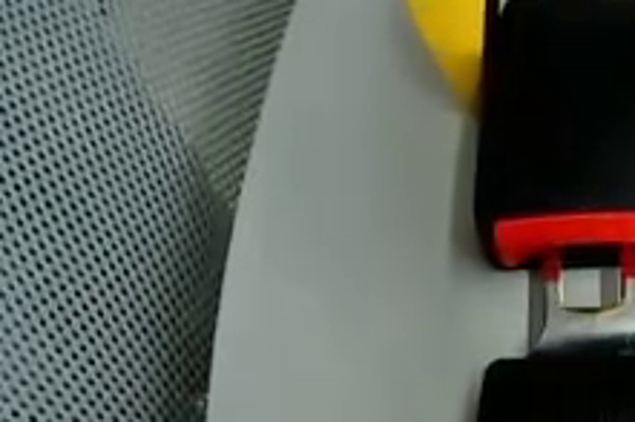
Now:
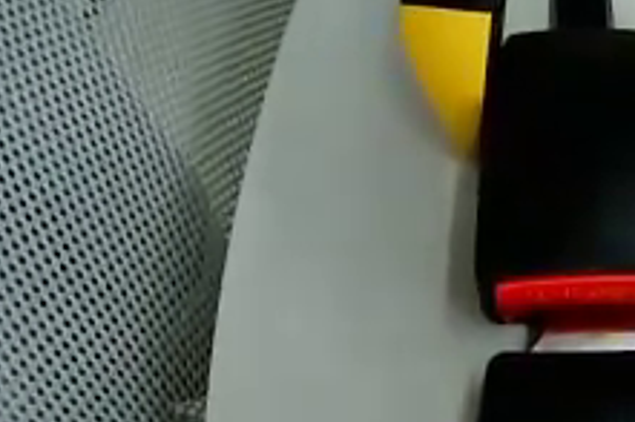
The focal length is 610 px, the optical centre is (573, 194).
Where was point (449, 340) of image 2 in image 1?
[453, 289]
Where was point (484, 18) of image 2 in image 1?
out of view
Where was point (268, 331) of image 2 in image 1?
[278, 282]
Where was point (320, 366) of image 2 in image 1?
[327, 312]
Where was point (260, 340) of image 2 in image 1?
[270, 291]
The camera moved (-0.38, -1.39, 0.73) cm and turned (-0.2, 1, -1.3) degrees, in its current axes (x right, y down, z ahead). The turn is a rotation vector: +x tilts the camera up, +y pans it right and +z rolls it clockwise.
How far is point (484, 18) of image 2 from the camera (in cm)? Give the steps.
Same point in image 1: out of view, so can't triangulate
Depth by eye: about 12.6 cm
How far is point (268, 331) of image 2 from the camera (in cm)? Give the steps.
Same point in image 1: (278, 282)
Lens distortion: too large to triangulate
Depth by eye: about 14.1 cm
